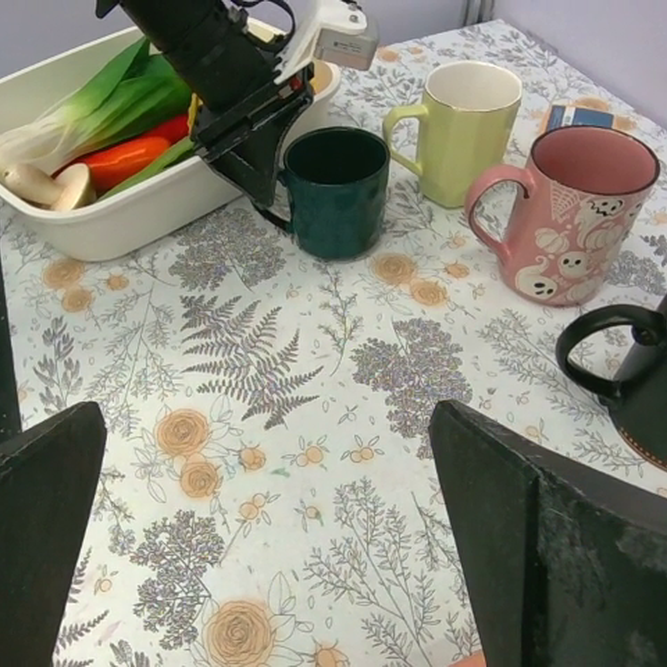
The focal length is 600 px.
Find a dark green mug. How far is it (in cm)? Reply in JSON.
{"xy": [339, 204], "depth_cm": 48.4}
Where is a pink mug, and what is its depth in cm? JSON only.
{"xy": [589, 174], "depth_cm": 46.7}
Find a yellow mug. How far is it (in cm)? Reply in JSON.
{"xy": [466, 114], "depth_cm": 49.0}
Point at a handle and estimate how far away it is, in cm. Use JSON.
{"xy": [613, 316], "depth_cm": 36.4}
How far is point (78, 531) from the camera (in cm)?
13.1
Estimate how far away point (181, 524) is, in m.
0.40
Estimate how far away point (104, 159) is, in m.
0.59
